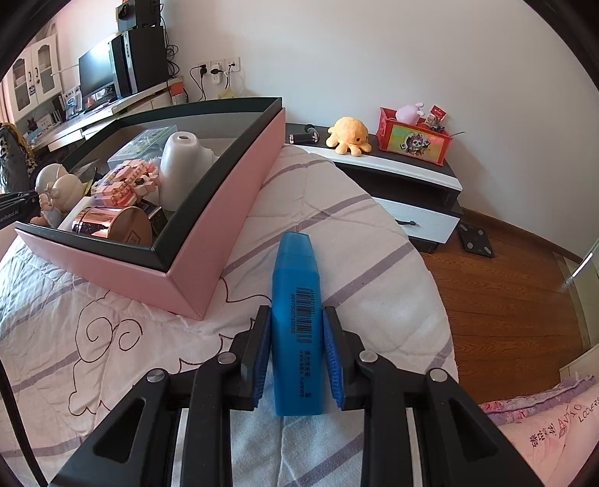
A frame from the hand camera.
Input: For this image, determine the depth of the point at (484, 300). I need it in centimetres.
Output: It's about 91.1 cm away.
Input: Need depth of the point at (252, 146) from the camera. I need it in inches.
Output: Its depth is about 6.6 in.
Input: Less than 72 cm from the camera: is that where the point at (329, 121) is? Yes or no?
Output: no
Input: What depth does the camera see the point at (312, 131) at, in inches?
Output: Close to 38.1 in.
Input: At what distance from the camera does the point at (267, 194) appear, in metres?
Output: Approximately 0.194 m.
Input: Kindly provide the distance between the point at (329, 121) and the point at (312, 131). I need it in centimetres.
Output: Somewhere around 22.9 cm.
